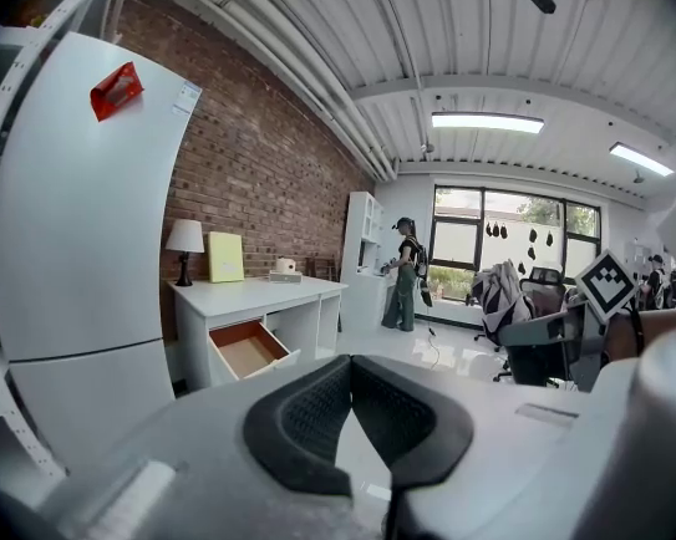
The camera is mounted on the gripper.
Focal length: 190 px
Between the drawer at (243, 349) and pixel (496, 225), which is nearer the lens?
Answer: the drawer at (243, 349)
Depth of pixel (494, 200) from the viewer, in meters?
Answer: approx. 2.788 m
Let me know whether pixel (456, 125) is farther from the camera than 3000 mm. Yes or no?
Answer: no
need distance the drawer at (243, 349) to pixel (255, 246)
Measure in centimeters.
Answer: approx. 84.0 cm
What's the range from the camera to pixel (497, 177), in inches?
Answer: approx. 99.0 in
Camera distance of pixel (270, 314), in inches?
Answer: approx. 59.7 in
